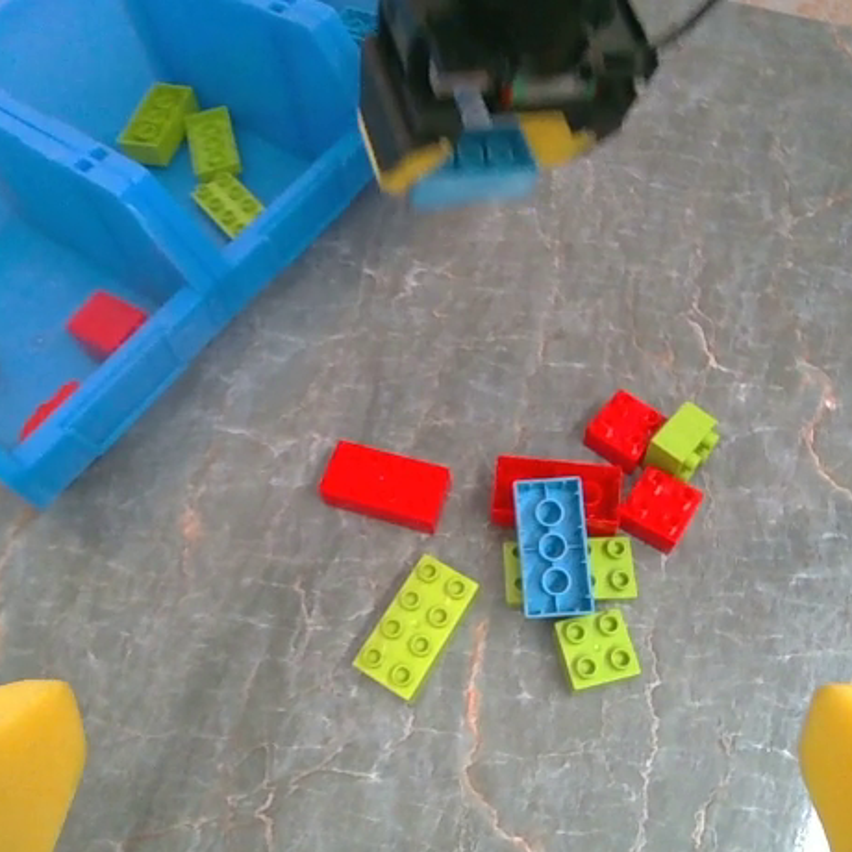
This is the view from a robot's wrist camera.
> If the yellow-green lego @ <412, 634> is dragged toward the green brick @ <597, 649>, which side of the yellow-green lego @ <412, 634> trails, left or right?
a: right
b: left
b: left
> If the long blue brick @ <552, 526> is dragged toward the yellow-green lego @ <412, 634>, which side of the long blue brick @ <552, 526> leads, right or left?
a: right
b: left
b: left
